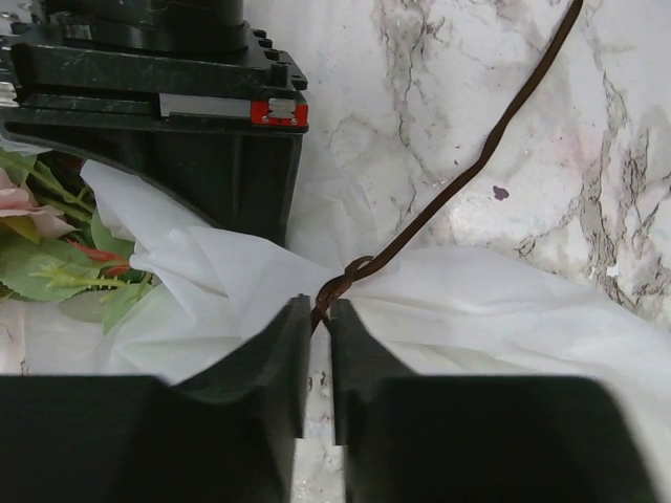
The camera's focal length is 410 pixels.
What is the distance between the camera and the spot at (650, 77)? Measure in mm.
Depth: 240 mm.
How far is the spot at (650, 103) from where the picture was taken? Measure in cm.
I'd say 24 cm.
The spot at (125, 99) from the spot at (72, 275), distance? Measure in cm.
About 9 cm apart.
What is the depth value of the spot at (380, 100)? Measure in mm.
233 mm, roughly.
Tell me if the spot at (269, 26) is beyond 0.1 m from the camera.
Yes
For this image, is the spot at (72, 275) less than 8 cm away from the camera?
No
